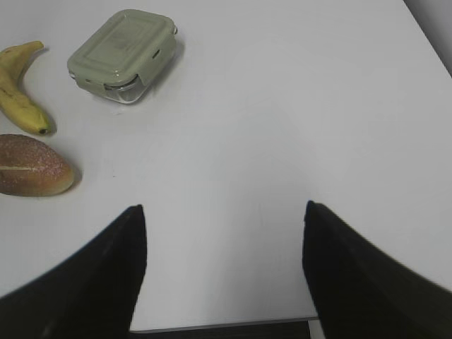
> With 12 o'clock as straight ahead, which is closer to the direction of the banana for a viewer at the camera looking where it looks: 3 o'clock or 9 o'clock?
9 o'clock
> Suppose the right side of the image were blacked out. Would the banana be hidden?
No
